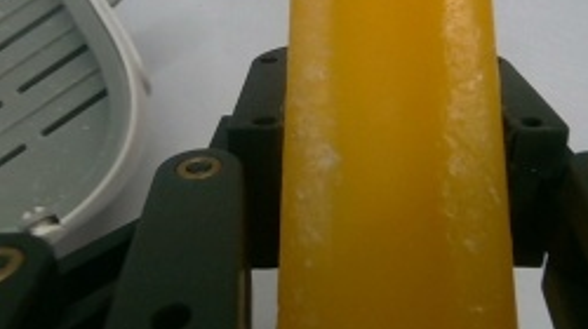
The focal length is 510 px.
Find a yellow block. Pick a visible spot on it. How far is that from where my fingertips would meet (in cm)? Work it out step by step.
Where the fingertips would meet: at (366, 79), depth ≈ 10.8 cm
Yellow block: at (396, 316), depth ≈ 6.6 cm
Forward = object depth - fingertip depth = 6.6 - 10.8 = -4.2 cm
Right of the fingertips ≈ 0.2 cm
Down from the fingertips ≈ 3.3 cm
Straight-line distance = √(forward² + right² + down²) = √((-4.2)² + 0.2² + 3.3²) = 5.3 cm
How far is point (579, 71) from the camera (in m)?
0.238
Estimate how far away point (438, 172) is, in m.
0.071
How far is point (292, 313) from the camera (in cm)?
6.8
